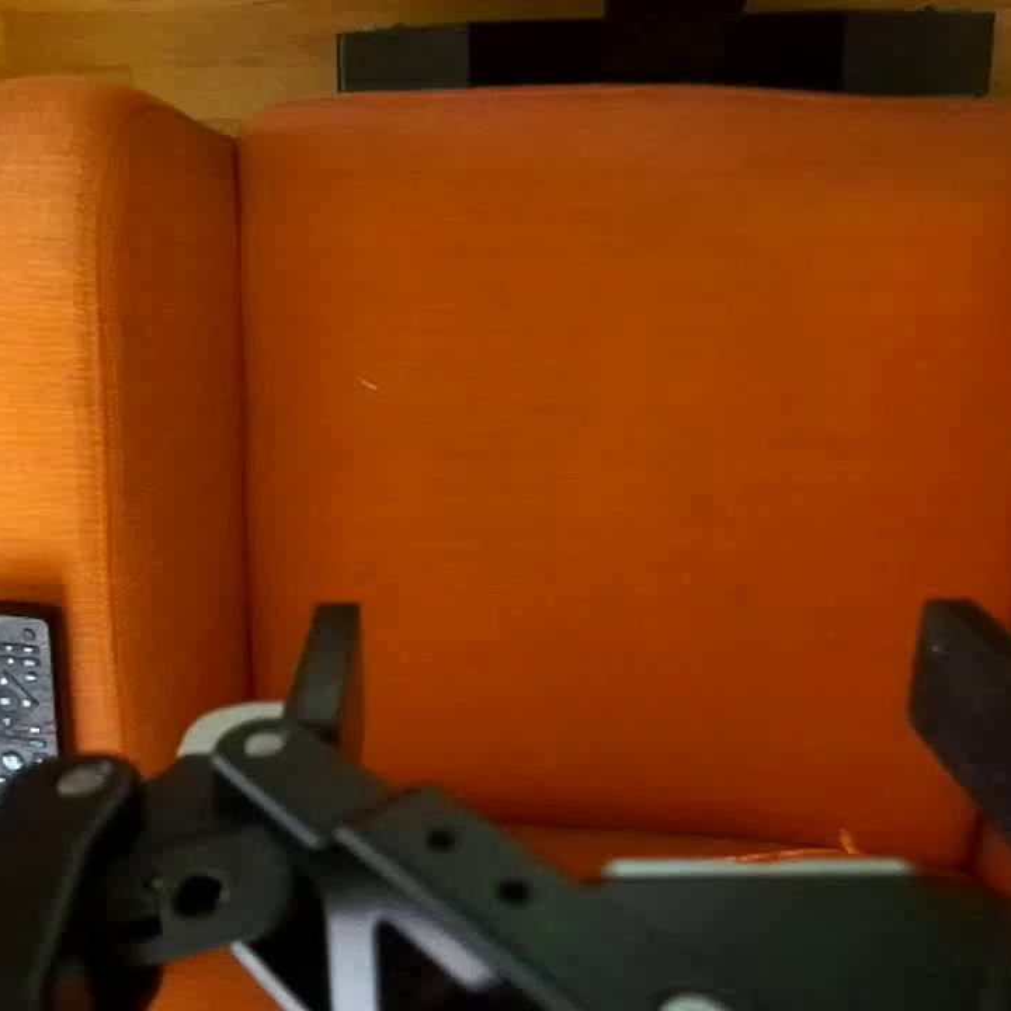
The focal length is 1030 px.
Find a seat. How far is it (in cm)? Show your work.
Pixel: (638, 379)
Opposite edges: (594, 821), (668, 88)
Span in pixels = √((668 - 594)² + (821 - 88)²) = 737 px
Real span ≈ 53.4 cm
Depth = focal length × real span / span in pixels = 1030 × 53.4 / 737 = 74.6 cm
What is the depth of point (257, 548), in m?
0.766
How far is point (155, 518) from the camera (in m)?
0.591
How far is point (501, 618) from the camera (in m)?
0.762
